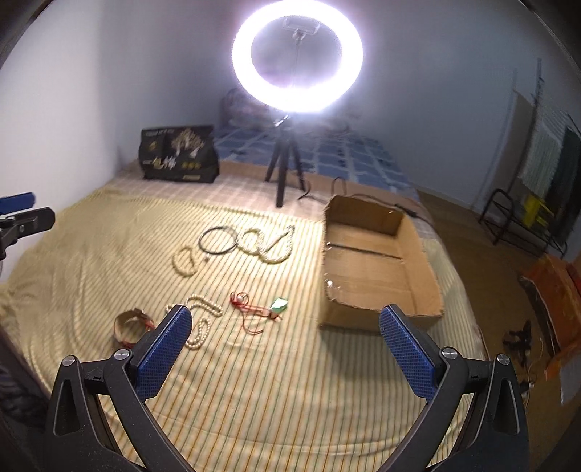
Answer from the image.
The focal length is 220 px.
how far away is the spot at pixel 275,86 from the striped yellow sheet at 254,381 about 19.8 in
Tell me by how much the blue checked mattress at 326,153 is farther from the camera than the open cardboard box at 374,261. about 21.7 in
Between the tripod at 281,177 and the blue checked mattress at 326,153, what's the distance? about 21.2 in
